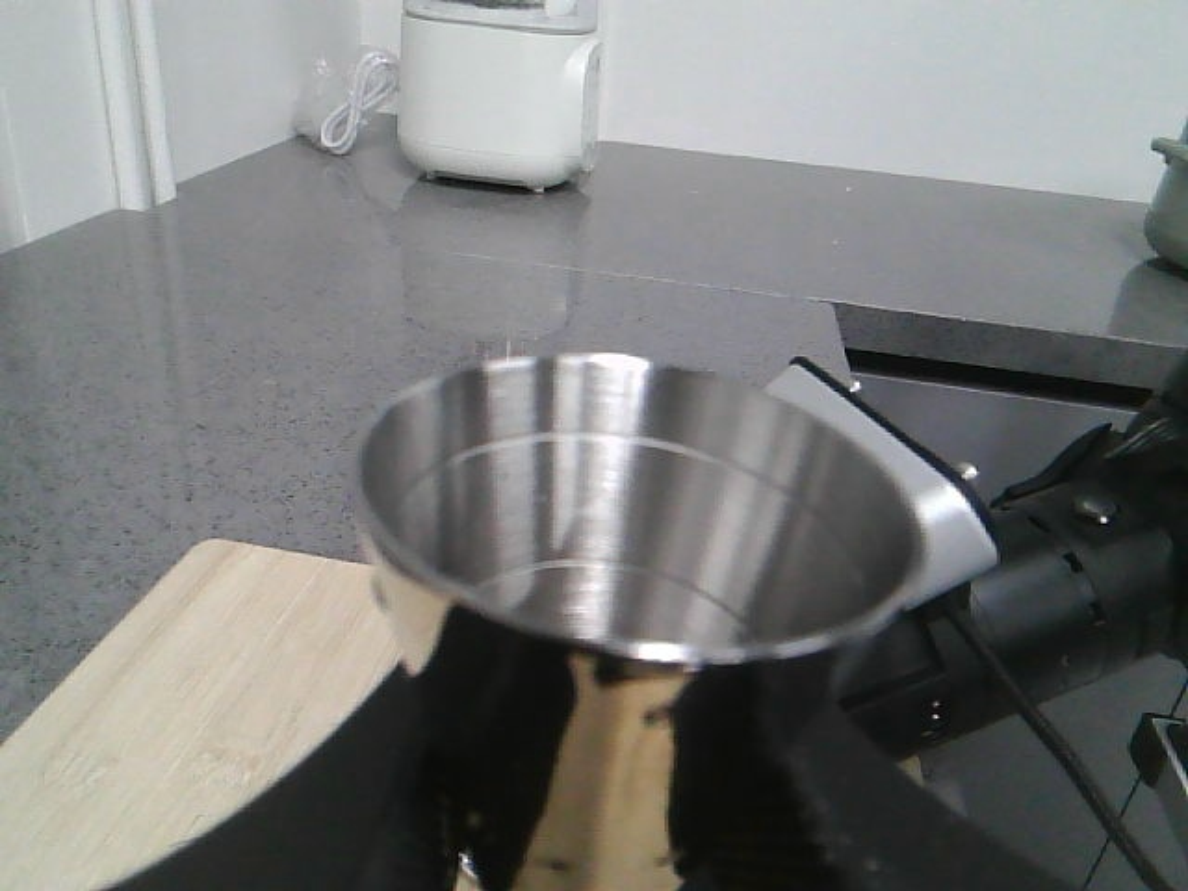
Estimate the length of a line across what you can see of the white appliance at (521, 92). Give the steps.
Physical size ≈ 20.4 cm
Edge pixels: (401, 88), (596, 96)
Size in the image = √((596 − 401)² + (96 − 88)²) = 195 px
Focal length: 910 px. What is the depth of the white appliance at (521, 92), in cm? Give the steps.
Distance from the camera = focal length × physical size / size in the image = 910 × 20.4 / 195 = 95.2 cm
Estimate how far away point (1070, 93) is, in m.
1.222
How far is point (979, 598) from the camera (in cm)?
25.5
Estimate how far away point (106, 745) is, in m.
0.277
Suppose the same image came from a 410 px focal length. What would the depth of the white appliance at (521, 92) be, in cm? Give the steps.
Distance from the camera = focal length × physical size / size in the image = 410 × 20.4 / 195 = 42.9 cm
